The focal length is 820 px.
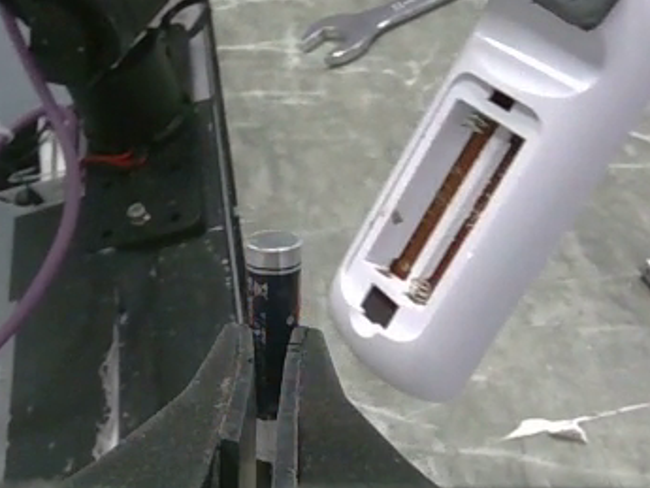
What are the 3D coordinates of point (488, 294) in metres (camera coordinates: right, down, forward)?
(0.037, 0.011, 0.185)

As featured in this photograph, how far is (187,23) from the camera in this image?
0.59 metres

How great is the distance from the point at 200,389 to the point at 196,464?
0.03m

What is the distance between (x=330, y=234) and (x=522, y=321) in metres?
0.11

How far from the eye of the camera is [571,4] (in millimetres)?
163

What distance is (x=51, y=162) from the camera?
1.662 feet

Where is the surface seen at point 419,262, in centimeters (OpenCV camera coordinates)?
(2.2, 0.4, 19.3)

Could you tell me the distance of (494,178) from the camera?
0.601 ft

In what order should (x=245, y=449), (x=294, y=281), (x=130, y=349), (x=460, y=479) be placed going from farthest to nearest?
(x=130, y=349)
(x=460, y=479)
(x=294, y=281)
(x=245, y=449)

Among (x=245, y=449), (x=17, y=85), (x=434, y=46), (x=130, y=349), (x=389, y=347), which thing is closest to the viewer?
(x=245, y=449)

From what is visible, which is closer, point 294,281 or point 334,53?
point 294,281

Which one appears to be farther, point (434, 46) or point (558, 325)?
point (434, 46)

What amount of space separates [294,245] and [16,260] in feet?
1.19

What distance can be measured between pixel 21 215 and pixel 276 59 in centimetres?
19.5

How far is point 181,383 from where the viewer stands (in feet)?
1.30

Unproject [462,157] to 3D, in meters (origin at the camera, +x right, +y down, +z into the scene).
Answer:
(0.032, -0.020, 0.190)

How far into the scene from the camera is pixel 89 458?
374 mm

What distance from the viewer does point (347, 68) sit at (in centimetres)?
53.0

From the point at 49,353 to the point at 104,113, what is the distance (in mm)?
141

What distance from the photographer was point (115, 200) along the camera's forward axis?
47.5 centimetres

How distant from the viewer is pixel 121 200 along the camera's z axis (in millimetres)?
474

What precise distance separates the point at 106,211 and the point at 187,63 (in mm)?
140

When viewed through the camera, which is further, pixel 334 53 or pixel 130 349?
pixel 334 53
